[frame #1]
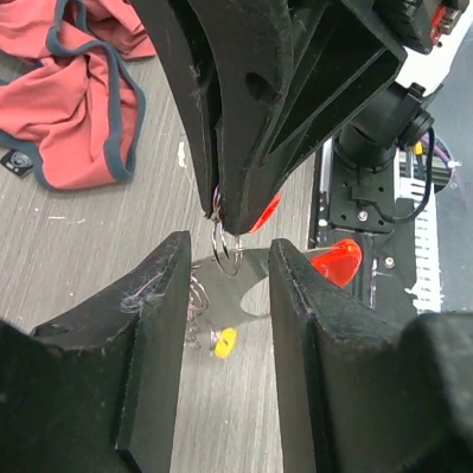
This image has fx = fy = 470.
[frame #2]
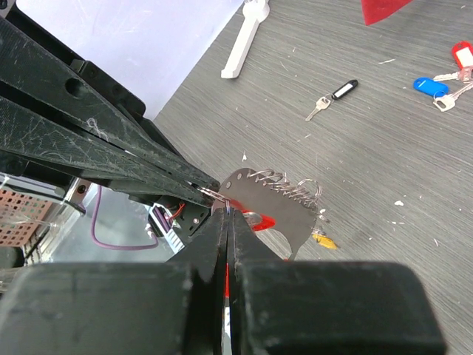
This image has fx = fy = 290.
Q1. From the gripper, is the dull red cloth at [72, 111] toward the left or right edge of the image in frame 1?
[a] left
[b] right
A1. a

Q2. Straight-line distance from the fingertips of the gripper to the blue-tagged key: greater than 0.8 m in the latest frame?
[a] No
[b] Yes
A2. a

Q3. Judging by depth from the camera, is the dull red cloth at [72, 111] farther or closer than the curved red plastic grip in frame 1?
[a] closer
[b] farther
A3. b

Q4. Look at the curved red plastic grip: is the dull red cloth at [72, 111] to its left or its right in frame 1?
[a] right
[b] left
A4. b

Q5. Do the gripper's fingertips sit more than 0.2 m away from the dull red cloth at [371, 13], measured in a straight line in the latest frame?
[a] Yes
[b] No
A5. a

